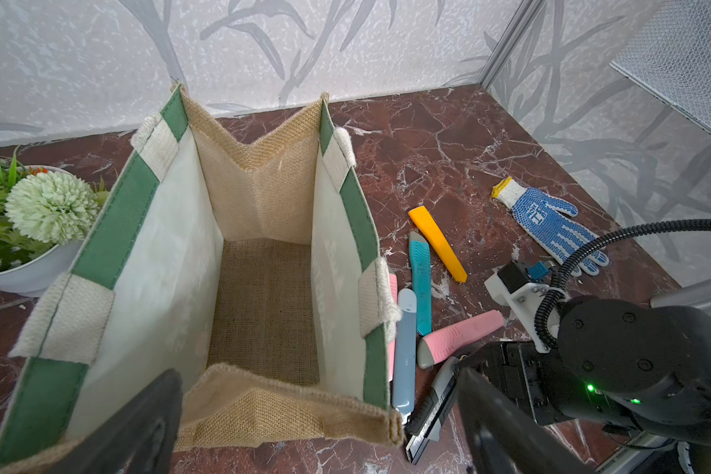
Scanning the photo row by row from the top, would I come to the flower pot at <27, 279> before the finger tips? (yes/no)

Yes.

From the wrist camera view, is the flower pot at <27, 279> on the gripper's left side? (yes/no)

Yes.

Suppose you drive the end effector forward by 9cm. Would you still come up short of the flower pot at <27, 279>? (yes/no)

Yes.

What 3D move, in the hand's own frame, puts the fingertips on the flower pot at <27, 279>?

Left: 29.1cm; down: 7.3cm; forward: 15.5cm.

